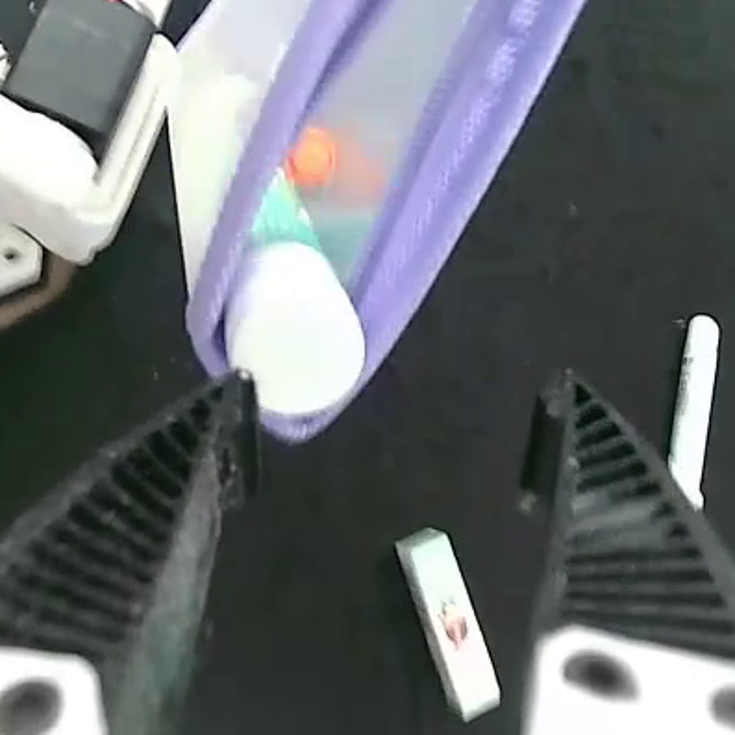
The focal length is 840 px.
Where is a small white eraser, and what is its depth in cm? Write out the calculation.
Location: (458, 647)
Edge pixels: (425, 632), (474, 615)
Apparent size = √((474 - 425)² + (632 - 615)²) = 52 px
Real size ≈ 1.9 cm
Depth = focal length · real size / apparent size = 840 · 1.9 / 52 = 30.7 cm
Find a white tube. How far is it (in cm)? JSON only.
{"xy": [700, 356], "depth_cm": 37.5}
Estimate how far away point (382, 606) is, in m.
0.307
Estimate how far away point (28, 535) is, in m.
0.095
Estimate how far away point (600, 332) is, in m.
0.364
